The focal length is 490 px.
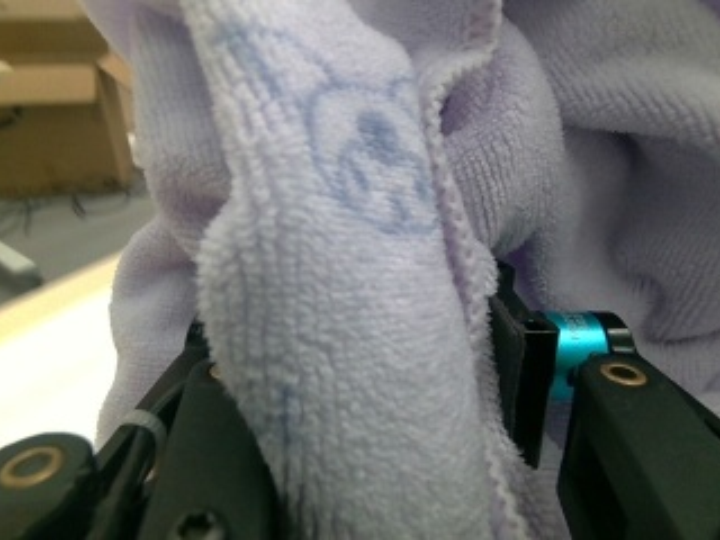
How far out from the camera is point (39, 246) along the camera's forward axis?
5.525ft

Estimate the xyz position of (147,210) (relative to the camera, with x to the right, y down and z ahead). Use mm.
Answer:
(-865, -242, 1961)

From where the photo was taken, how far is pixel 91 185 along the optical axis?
6.837 feet

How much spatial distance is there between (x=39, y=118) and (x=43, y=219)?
1.322 ft

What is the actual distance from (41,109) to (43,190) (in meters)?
0.350

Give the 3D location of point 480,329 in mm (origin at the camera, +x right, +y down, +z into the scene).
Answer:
(21, 10, 85)

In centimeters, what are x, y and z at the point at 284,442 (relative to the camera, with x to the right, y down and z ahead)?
(-0.9, 2.0, 5.7)

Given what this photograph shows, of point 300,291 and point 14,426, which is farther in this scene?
point 14,426

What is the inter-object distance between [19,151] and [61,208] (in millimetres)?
278

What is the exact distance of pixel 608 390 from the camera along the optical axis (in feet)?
0.227

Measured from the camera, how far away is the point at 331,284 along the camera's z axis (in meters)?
0.060

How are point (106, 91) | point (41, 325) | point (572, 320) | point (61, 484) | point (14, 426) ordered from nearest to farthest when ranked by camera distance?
point (61, 484) < point (572, 320) < point (14, 426) < point (41, 325) < point (106, 91)

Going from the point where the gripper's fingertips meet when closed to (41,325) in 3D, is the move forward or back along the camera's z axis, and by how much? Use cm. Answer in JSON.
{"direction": "forward", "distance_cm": 23.3}

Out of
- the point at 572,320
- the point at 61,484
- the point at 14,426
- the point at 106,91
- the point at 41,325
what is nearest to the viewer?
the point at 61,484

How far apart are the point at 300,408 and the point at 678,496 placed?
42 mm

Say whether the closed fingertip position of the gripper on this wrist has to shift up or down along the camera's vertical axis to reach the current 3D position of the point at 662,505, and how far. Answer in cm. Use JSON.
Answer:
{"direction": "down", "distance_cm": 1.7}

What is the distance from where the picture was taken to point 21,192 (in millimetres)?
2011

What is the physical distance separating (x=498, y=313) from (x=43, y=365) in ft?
1.075

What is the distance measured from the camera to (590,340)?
82mm

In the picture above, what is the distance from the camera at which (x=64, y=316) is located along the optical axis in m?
0.356

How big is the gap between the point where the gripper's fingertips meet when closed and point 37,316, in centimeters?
35.6

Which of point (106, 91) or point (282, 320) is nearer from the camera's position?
point (282, 320)

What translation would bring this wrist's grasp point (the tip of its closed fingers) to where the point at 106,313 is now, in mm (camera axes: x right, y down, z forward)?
(-198, 26, 248)

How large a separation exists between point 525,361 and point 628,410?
0.057ft

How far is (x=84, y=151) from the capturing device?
2.003 metres

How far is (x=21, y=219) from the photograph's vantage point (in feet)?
6.069
